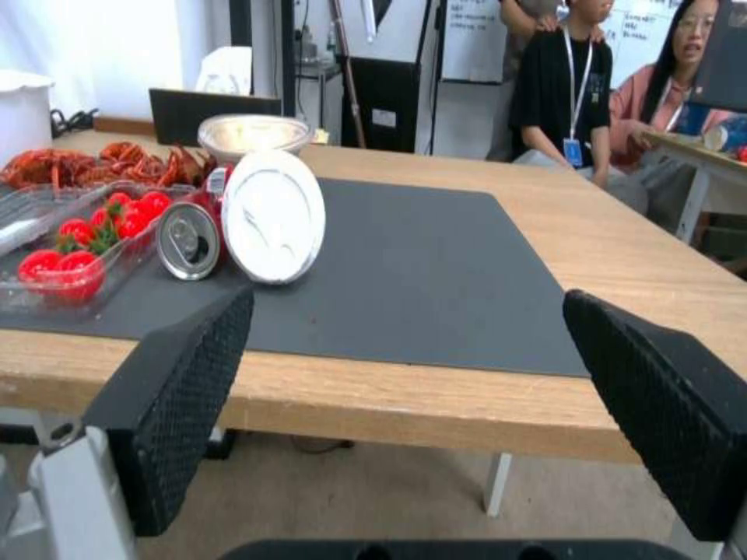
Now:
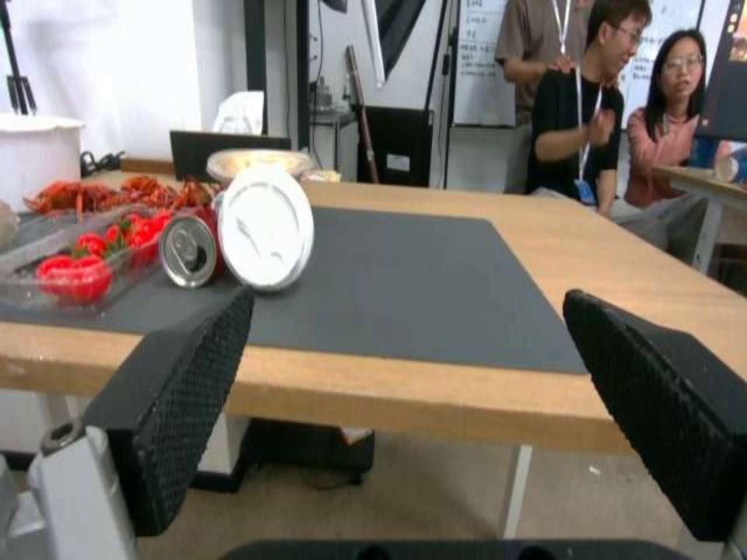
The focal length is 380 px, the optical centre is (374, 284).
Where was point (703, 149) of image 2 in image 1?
[693, 117]
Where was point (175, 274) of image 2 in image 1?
[174, 267]
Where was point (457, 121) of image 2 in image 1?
[445, 76]
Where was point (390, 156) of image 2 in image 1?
[375, 111]
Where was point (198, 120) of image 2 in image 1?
[179, 75]
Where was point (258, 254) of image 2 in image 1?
[267, 246]
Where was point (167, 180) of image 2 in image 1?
[148, 143]
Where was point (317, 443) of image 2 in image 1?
hidden
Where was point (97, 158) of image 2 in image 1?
[67, 116]
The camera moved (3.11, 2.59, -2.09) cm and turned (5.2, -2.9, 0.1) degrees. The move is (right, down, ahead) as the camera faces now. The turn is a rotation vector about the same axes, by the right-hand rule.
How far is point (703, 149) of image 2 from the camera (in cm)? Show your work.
In image 1: (693, 117)
Lens distortion: small, but non-square pixels can throw off triangulation
Depth ~ 121.0 cm
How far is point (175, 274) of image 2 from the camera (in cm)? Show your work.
In image 1: (174, 267)
Lens distortion: small
Without the rotation = (174, 267) rotated by (-5.2, 2.9, -0.1) degrees = (198, 302)
Shift in y = 302 - 274 = 28 px
Pixels from centre = 302 - 284 = 18 px
Depth = (focal length * move down - pixels from centre * move ahead) / shift = (380 * 2.59 - 18 * (-2.09)) / 28 = (984.2 - (-37.62)) / 28 = 1021.82 / 28 = 36.5 cm
